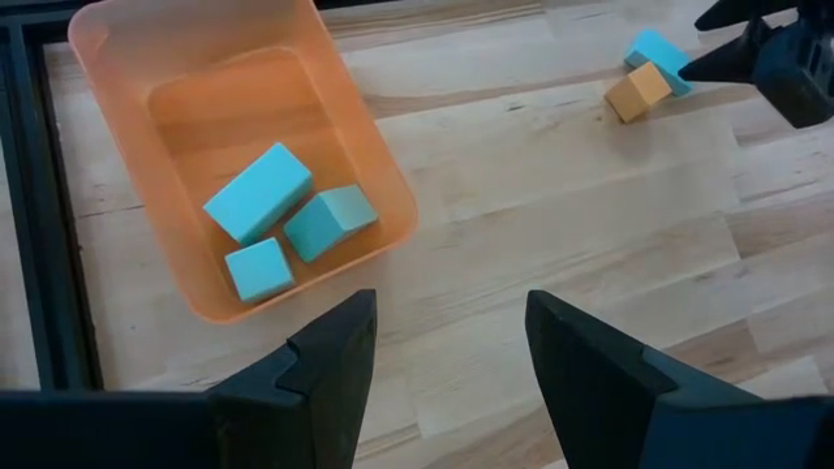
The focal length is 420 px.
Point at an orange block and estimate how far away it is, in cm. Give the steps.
Pixel: (641, 89)
Opposite edges: (626, 77), (649, 108)
Size in the image = √((649 − 626)² + (108 − 77)²) = 39 px
True size ≈ 3.1 cm
Depth = focal length × true size ÷ size in the image = 420 × 3.1 ÷ 39 = 33.4 cm
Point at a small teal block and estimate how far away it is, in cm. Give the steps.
Pixel: (274, 183)
Opposite edges: (224, 228), (297, 159)
Size in the image = √((297 − 224)² + (228 − 159)²) = 100 px
True size ≈ 6.0 cm
Depth = focal length × true size ÷ size in the image = 420 × 6.0 ÷ 100 = 25.2 cm
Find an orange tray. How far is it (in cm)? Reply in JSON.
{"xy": [218, 77], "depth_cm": 29.5}
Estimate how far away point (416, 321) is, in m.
0.29
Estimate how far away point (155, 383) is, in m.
0.25
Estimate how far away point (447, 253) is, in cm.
30.4
